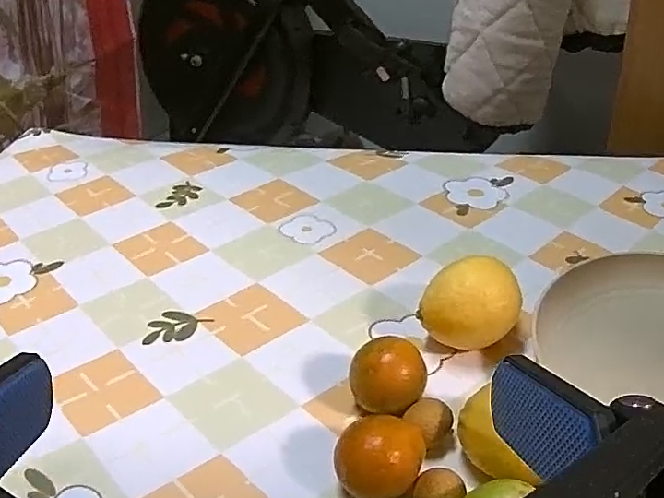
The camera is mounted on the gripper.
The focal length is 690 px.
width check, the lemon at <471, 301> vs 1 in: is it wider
Yes.
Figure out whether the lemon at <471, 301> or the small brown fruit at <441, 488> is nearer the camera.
small brown fruit
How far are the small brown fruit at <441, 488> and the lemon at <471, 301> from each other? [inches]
4.9
